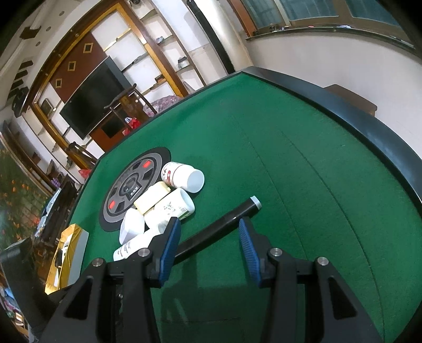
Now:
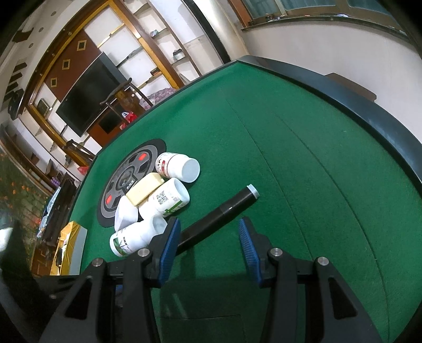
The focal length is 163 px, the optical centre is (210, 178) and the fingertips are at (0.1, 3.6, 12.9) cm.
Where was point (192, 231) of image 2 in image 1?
[196, 239]
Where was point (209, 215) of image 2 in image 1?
[213, 224]
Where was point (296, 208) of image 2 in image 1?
[295, 218]
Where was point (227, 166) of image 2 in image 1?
[231, 177]
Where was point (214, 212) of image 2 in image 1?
[218, 221]
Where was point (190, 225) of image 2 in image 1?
[194, 234]
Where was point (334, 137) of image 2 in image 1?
[332, 150]
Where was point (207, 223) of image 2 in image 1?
[210, 232]
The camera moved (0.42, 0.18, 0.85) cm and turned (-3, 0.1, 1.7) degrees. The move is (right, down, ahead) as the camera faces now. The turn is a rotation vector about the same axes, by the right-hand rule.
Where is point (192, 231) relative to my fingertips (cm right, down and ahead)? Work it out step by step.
In image 1: (196, 239)
Lens distortion: small
Without the rotation = (196, 239) rotated by (3, -0.1, -1.7) degrees = (198, 230)
Parallax in x = 198 − 192 = 6 px, too small to triangulate
Estimated depth ≈ 15.0 cm
Right of the camera ≈ -1.7 cm
Down from the camera ≈ 5.1 cm
Offset = (right, down, depth) − fingertips = (-1.7, 5.1, 15.0) − (0.1, 3.6, 12.9) = (-1.8, 1.5, 2.1) cm
Between the fingers? no
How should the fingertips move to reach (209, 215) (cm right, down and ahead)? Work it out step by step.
In image 1: (213, 224)
Lens distortion: small
Without the rotation = (213, 224) rotated by (3, -0.1, -1.7) degrees = (214, 215)
Parallax in x = 214 − 209 = 5 px, too small to triangulate
Estimated depth ≈ 14.9 cm
Right of the camera = (x − centre x) × depth / focal length = (209 − 210) × 14.9 / 163 = -0.1 cm
Down from the camera = (y − centre y) × depth / focal length = (215 − 178) × 14.9 / 163 = 3.4 cm
Offset = (right, down, depth) − fingertips = (-0.1, 3.4, 14.9) − (0.1, 3.6, 12.9) = (-0.2, -0.2, 2.0) cm
Between the fingers? no
